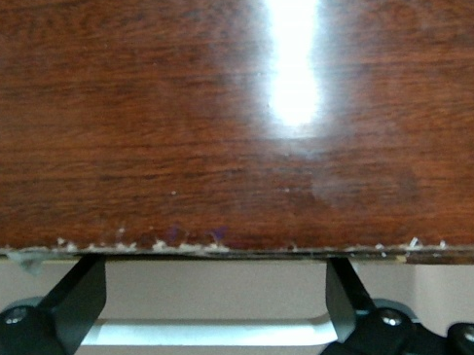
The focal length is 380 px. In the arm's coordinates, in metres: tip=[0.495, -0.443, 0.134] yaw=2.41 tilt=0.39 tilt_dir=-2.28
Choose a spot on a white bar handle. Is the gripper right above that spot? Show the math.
White bar handle: pixel (206, 332)
Where the gripper would land: (228, 263)
Gap right in the image ~ -0.003 m
Gap up in the image ~ -0.023 m
Image right, in the arm's axes = (cos(yaw), sin(yaw)) = (cos(2.41), sin(2.41)) = (-0.744, 0.668)
Image up, in the arm's axes = (-sin(yaw), cos(yaw)) = (-0.668, -0.744)
Move = gap right * image right + gap up * image up = -0.003 * (-0.744, 0.668) + (-0.023) * (-0.668, -0.744) = (0.018, 0.015) m
New position = tip + move = (0.495, -0.443) + (0.018, 0.015) = (0.513, -0.428) m
Distance to move = sqrt(0.018**2 + 0.015**2) = 0.023 m
Lined up (within 0.02 m)? 0.023 >= 0.02, so no
